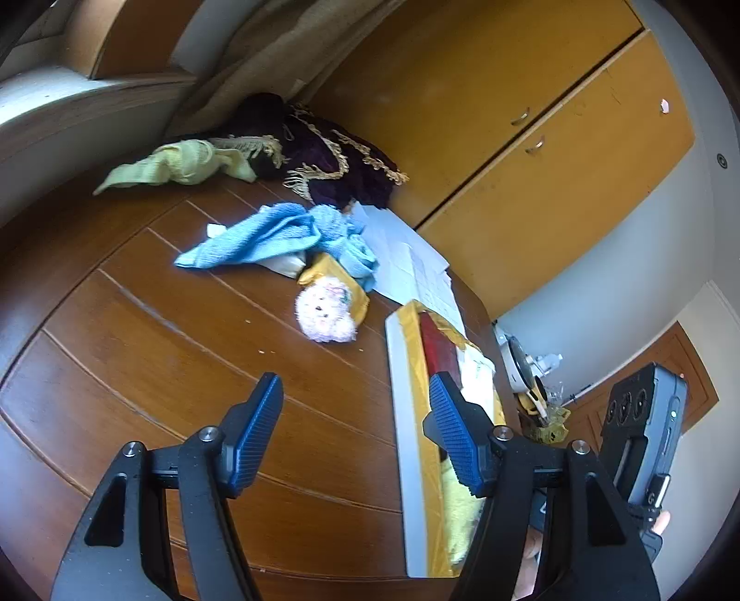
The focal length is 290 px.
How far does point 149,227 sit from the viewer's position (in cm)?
18.9

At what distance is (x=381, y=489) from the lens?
0.198m

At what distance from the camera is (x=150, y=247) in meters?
0.182

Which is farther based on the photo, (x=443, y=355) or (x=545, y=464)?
(x=443, y=355)

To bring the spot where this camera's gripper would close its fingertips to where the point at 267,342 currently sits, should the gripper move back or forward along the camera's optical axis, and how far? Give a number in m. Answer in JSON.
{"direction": "forward", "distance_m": 0.085}

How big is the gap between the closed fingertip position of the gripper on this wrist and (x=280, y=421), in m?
0.089

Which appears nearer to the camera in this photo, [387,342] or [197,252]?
[197,252]

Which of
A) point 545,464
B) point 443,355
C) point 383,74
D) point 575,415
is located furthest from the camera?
point 575,415

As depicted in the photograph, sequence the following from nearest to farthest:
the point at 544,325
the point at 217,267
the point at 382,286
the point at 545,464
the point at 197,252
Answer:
the point at 545,464 → the point at 197,252 → the point at 217,267 → the point at 382,286 → the point at 544,325

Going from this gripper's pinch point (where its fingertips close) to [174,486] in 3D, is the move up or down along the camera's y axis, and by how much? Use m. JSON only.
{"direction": "down", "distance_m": 0.020}

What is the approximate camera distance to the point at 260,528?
0.405 feet

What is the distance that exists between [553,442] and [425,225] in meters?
1.857

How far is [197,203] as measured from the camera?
24.6cm

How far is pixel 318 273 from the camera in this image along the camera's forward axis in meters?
0.264

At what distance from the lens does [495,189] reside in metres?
0.589

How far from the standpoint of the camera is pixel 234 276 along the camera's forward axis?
0.230m

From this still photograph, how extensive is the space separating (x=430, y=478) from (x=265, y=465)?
0.128m

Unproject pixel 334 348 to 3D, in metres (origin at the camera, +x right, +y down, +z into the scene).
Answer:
(-0.020, 0.043, 0.265)

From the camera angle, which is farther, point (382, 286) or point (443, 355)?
point (382, 286)

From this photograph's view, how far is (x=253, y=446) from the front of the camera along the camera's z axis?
0.076 m

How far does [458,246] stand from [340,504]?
0.671 meters

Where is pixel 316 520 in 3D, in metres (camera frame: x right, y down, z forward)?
(-0.027, 0.146, 0.149)

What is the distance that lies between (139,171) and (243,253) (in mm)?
130

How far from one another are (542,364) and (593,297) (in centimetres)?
58.2

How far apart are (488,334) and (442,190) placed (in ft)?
1.211

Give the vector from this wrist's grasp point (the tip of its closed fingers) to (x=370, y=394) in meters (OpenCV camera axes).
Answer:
(0.013, 0.052, 0.128)

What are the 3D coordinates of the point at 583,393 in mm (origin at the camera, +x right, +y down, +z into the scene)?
(2284, 909, 2073)
